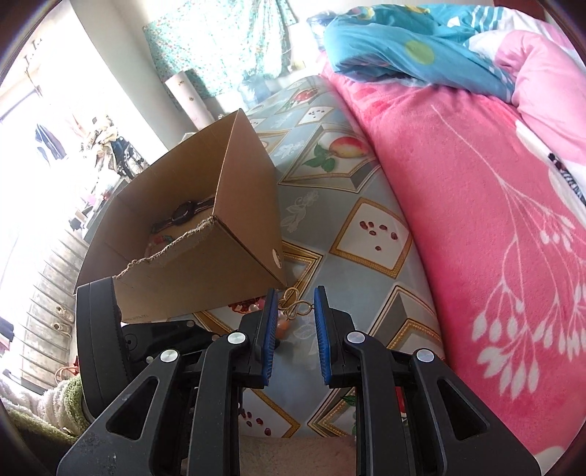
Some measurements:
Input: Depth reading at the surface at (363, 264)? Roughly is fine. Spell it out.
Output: nineteen centimetres
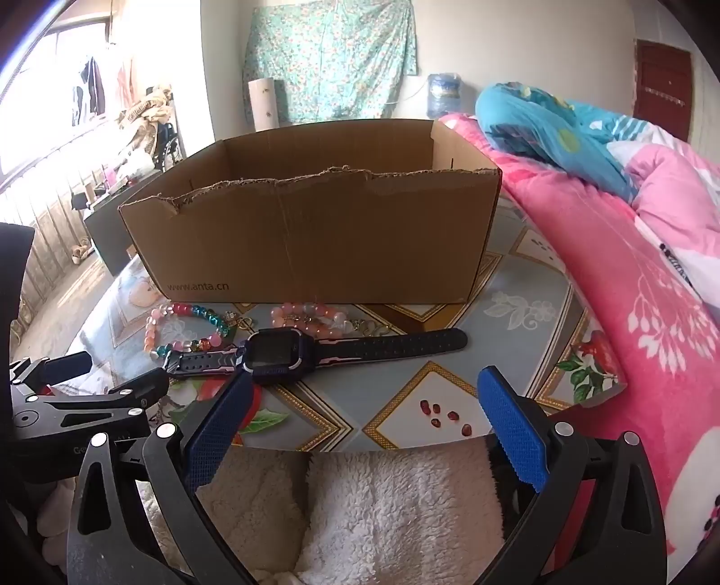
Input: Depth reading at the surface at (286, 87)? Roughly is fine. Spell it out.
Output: one hundred sixty-four centimetres
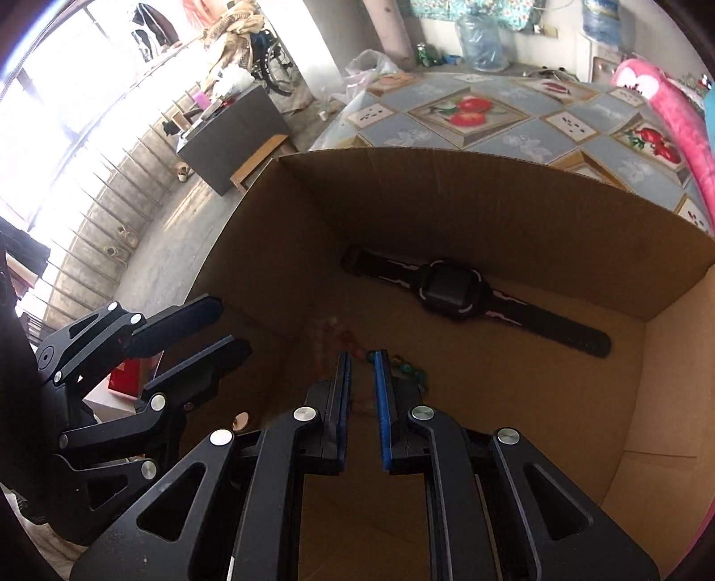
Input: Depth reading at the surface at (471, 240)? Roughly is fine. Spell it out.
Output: seventeen centimetres
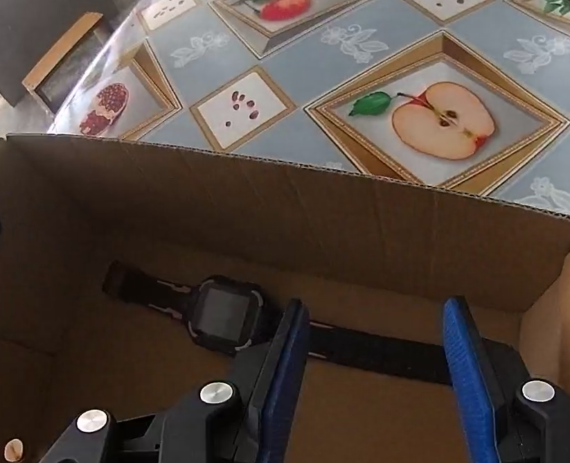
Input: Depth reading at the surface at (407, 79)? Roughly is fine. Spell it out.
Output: twenty-eight centimetres
